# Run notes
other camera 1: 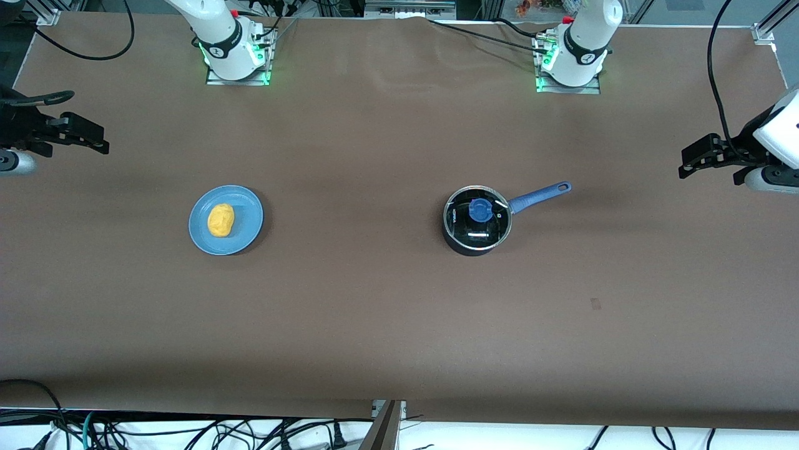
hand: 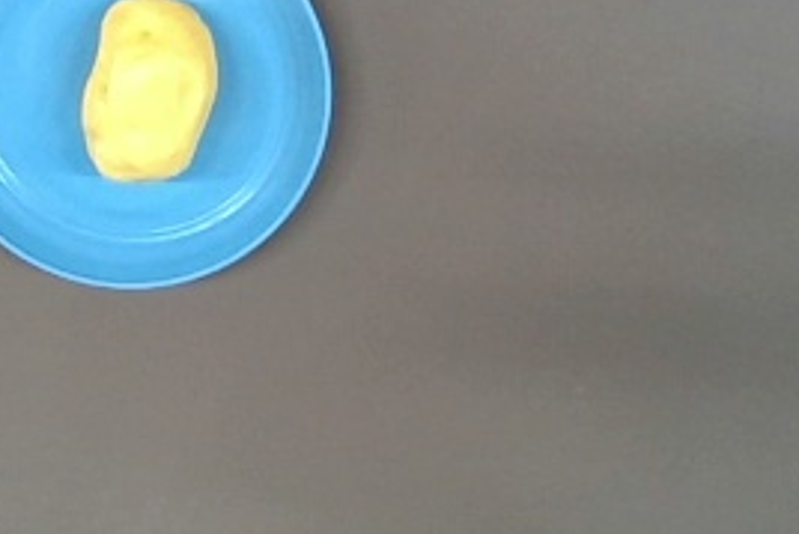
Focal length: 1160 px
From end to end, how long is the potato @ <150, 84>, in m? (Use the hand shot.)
0.087

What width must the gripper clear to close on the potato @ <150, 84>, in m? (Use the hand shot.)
0.058

